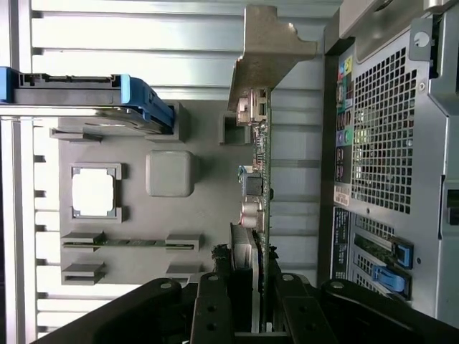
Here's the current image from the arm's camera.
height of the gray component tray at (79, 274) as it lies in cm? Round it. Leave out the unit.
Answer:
3
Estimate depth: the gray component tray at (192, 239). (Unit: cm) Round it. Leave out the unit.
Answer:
30
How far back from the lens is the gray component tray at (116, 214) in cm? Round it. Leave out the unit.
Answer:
30
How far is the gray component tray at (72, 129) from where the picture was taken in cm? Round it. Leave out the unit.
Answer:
24
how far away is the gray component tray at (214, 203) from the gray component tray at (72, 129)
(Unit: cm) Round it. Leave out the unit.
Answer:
16
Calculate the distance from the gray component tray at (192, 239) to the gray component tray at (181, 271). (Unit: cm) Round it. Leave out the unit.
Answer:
4
